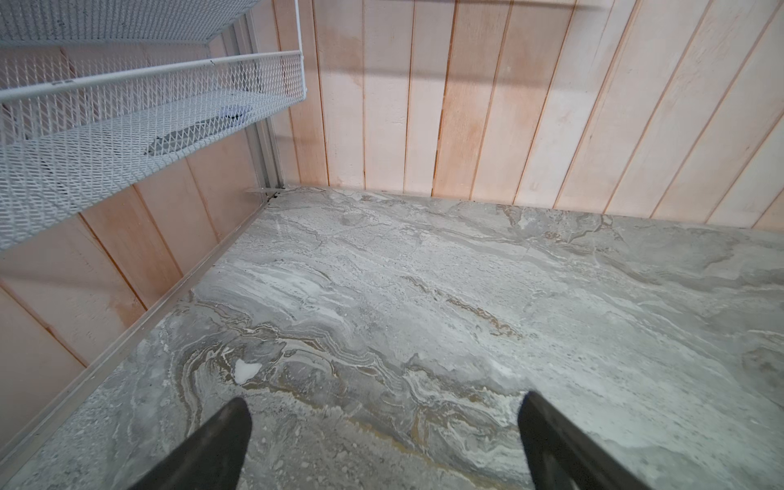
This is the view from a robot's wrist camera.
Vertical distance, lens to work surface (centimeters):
20.0
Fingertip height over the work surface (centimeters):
10.3
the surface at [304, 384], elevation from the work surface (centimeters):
0.0
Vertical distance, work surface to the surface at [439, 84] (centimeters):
14.0
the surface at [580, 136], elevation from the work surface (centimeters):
8.6
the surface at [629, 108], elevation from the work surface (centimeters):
12.2
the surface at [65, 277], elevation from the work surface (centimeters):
3.5
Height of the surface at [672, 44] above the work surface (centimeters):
18.8
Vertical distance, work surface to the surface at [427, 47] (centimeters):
17.9
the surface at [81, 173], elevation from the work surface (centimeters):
14.2
